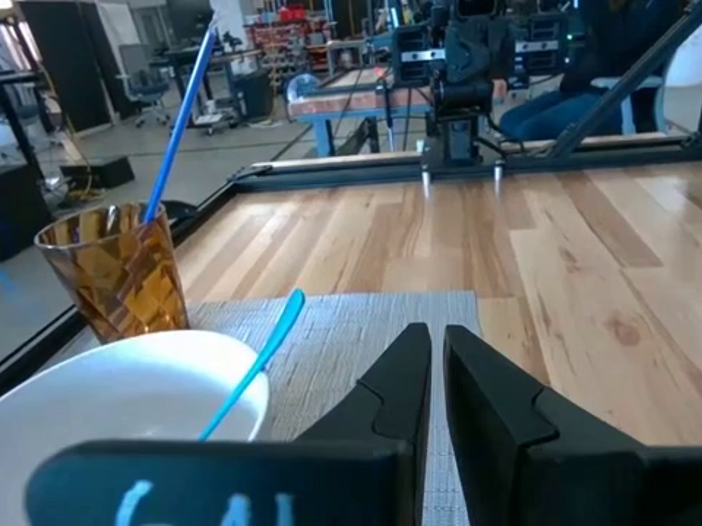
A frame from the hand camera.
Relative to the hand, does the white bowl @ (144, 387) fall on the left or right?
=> left
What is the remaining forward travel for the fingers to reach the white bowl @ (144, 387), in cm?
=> 14.1 cm
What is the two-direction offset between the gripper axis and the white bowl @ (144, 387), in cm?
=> left by 16.2 cm, down by 10.7 cm
